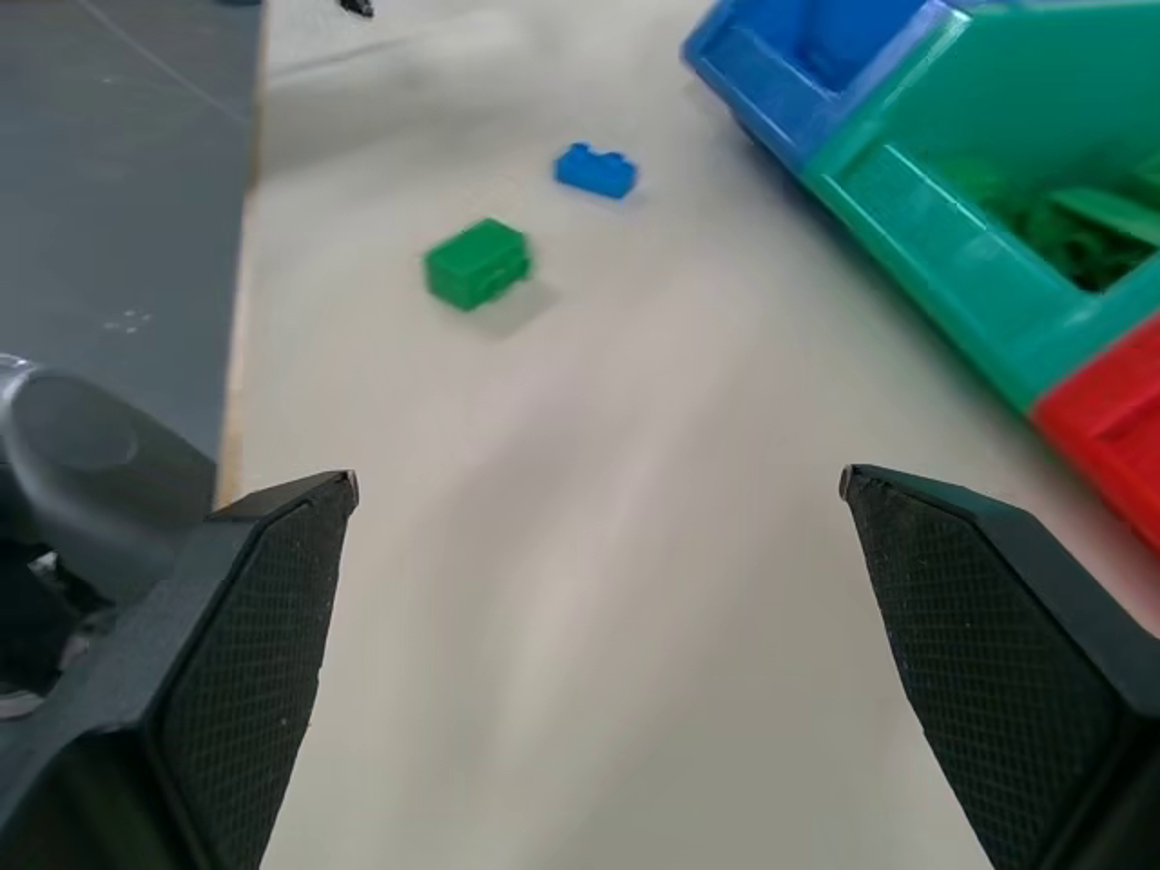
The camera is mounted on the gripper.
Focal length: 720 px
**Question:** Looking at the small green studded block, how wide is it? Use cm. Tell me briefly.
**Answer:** I'd say 2.3 cm.

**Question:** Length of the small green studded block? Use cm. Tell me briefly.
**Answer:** That's around 3.6 cm.

